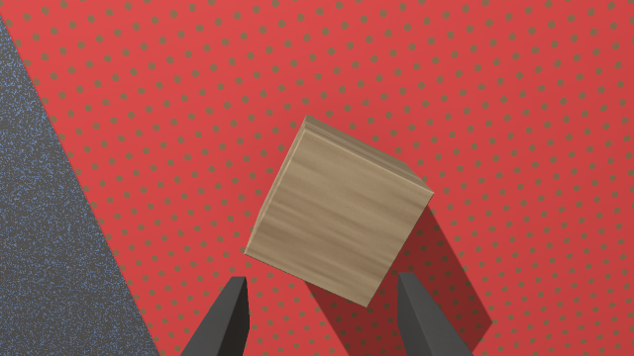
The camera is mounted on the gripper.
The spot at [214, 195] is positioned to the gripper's left.
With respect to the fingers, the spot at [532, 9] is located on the right.
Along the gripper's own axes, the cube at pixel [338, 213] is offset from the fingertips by 0.6 cm right, 1.1 cm up and 4.2 cm forward.
